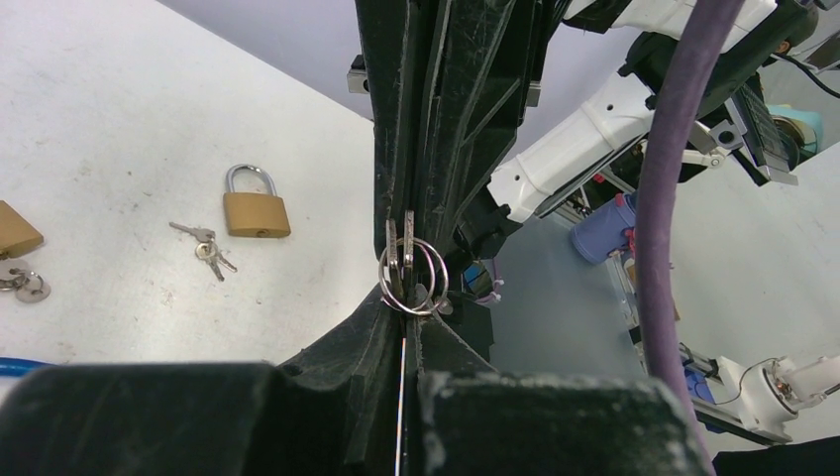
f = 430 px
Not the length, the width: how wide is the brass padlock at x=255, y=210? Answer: ~6.2 cm
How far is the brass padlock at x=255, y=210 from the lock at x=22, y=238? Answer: ~19.5 cm
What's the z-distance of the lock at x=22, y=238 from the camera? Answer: ~33.1 cm
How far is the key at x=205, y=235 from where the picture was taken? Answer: ~43.9 cm
